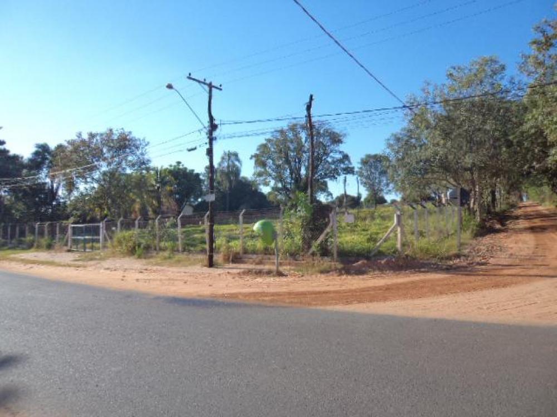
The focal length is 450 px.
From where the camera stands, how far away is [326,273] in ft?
46.9

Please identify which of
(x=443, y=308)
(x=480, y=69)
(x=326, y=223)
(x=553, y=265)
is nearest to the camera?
(x=443, y=308)

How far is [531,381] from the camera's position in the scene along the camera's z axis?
4.67 metres

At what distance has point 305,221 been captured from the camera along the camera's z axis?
16.1m

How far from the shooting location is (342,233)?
23.7 metres

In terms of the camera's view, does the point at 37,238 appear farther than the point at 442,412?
Yes

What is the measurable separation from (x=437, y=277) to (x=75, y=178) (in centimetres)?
3269

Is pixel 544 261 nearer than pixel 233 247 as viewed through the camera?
Yes

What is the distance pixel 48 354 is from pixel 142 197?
33.7 metres

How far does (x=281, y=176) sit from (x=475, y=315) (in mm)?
55031

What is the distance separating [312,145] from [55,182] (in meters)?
33.7

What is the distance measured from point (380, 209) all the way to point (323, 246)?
3674cm

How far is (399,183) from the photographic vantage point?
3069cm

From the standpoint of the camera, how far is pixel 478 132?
2444cm

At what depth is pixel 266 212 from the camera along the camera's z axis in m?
18.2

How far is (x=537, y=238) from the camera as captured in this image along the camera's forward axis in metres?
21.1

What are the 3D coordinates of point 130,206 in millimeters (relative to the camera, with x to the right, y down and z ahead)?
(-12914, -170, 38938)

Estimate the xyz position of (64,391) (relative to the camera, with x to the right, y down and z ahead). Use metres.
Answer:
(-2.26, 1.93, 4.73)

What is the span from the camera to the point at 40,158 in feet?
168

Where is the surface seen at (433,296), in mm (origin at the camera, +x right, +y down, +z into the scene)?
(3445, 1955, 9977)

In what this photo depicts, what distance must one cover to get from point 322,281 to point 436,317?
5.30m

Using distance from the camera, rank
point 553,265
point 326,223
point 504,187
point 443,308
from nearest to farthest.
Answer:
point 443,308 < point 553,265 < point 326,223 < point 504,187

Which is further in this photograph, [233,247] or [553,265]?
[233,247]
